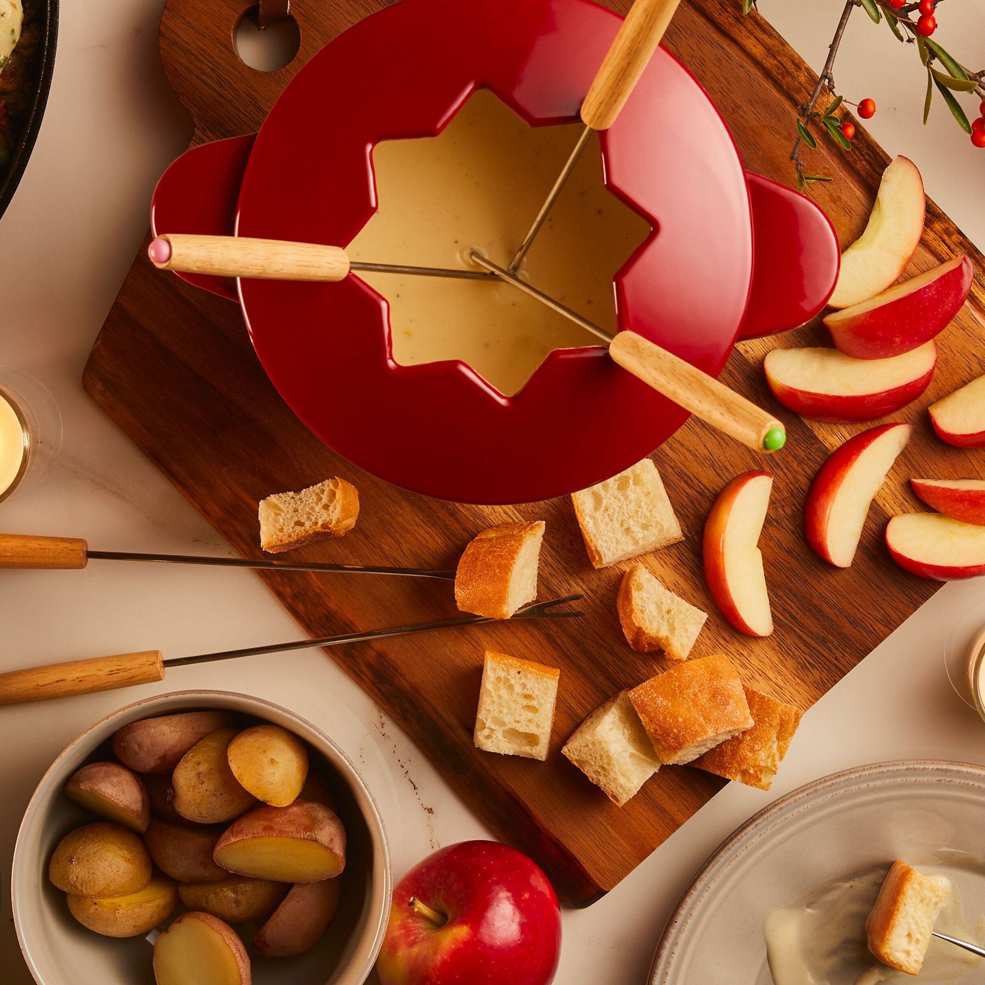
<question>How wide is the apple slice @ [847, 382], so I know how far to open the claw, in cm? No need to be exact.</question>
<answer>3 centimetres</answer>
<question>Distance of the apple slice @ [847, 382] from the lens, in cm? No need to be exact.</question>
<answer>66 centimetres</answer>
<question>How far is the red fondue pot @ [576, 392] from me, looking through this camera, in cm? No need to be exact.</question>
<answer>55 centimetres</answer>
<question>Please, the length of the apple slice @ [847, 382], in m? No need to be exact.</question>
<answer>0.07 metres</answer>
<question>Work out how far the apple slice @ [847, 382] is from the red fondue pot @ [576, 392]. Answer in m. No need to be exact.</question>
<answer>0.15 metres</answer>
